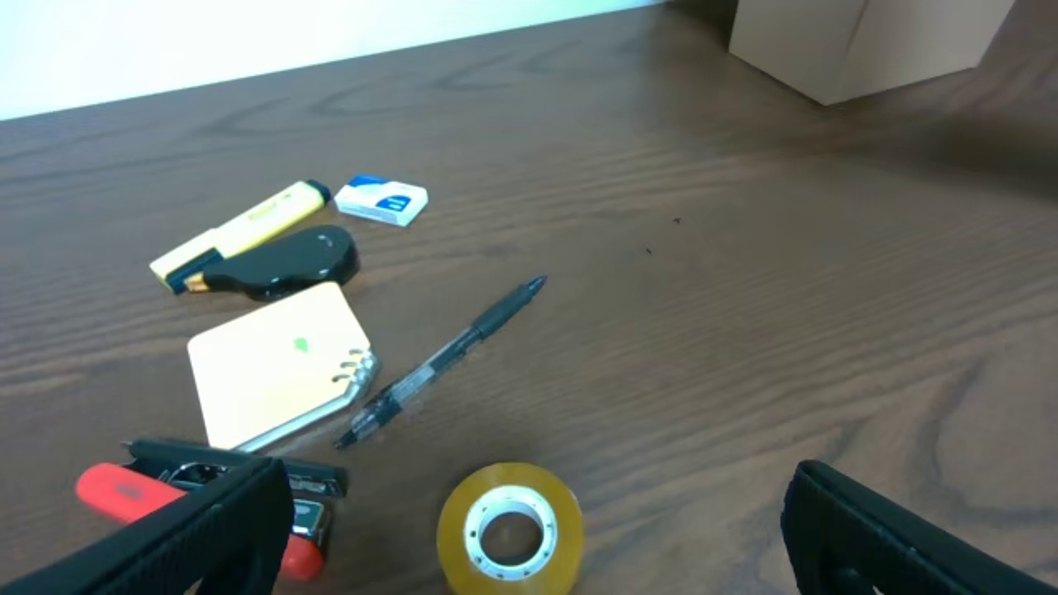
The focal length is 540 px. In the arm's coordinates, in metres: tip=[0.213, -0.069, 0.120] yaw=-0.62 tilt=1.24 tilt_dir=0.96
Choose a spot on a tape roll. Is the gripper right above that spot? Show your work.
Tape roll: pixel (509, 529)
Spot straight below the gripper: below the picture
Error right in the picture ≈ -0.010 m
Error up in the picture ≈ 0.043 m
Picture right, in the arm's axes = (cos(yaw), sin(yaw)) = (cos(-0.62), sin(-0.62)) = (0.814, -0.581)
Picture up, in the arm's axes = (-sin(yaw), cos(yaw)) = (0.581, 0.814)
Move = error right · picture right + error up · picture up = -0.010 · (0.814, -0.581) + 0.043 · (0.581, 0.814) = (0.017, 0.041) m
New position = tip + move = (0.213, -0.069) + (0.017, 0.041) = (0.230, -0.028) m
Length of the move = √(0.017² + 0.041²) = 0.044 m
Lined up (within 0.02 m)? 0.044 ≥ 0.02, so no
